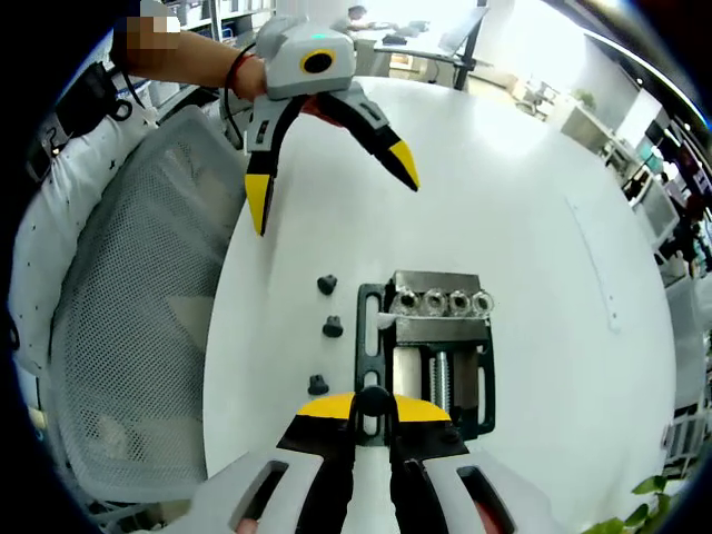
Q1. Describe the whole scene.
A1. A white table in a bright office or lab holds a metal vise gripping a row of clear glass vials, with a few small black stoppers beside it. One yellow-tipped gripper is at the bottom of the view and another, held by a person's hand, reaches in from the upper left. A grey mesh basket is on the left, and desks, equipment and a person are in the background.

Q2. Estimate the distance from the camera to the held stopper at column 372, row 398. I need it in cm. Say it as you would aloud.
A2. twelve centimetres

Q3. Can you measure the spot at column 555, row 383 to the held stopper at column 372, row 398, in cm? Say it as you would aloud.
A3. twenty-five centimetres

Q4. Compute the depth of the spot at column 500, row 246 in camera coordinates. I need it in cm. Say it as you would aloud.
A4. twenty-seven centimetres

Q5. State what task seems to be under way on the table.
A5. Small black stoppers seem to be getting picked up and fitted onto the clear glass vials held in a metal vise.

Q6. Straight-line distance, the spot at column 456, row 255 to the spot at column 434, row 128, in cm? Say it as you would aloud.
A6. twenty-nine centimetres

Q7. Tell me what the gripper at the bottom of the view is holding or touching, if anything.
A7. It is holding a small, round black stopper between its yellow-tipped fingers.

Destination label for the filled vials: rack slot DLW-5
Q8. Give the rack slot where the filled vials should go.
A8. The filled vials should go in rack slot DLW-5.

